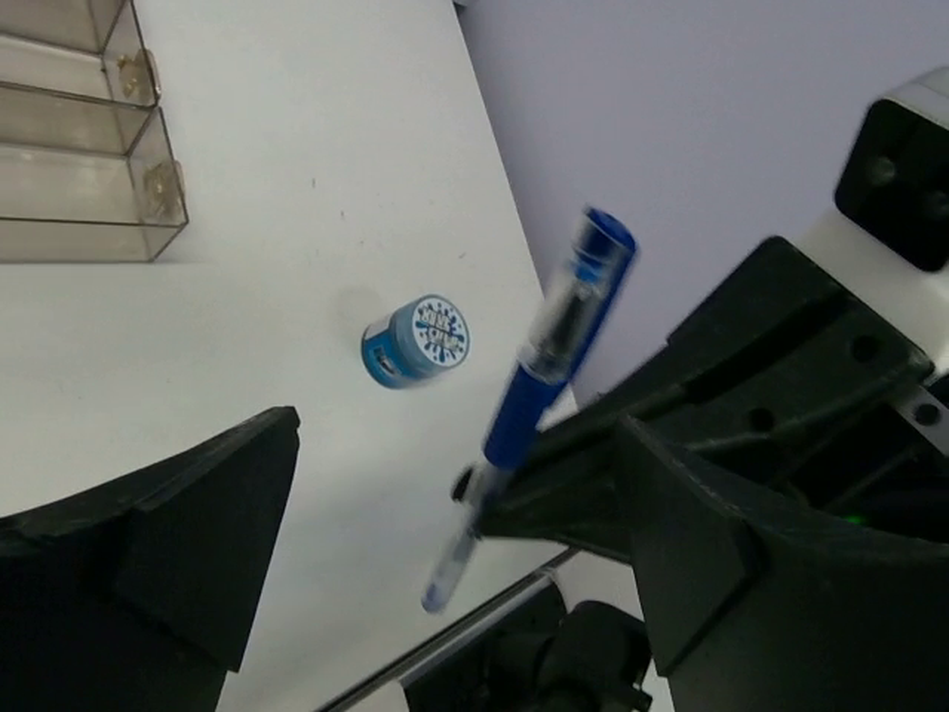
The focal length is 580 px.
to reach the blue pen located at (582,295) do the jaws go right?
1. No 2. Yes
2. Yes
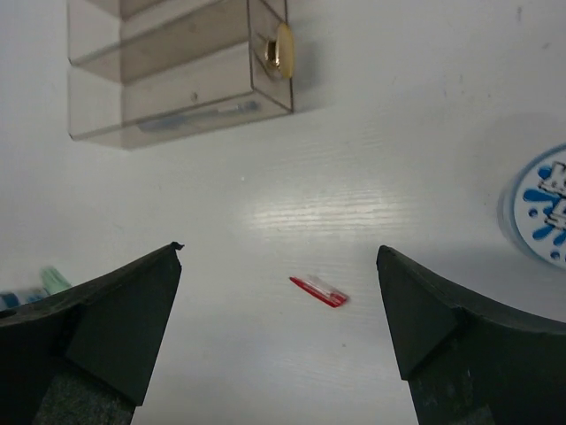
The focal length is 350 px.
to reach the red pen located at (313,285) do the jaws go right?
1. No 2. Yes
2. Yes
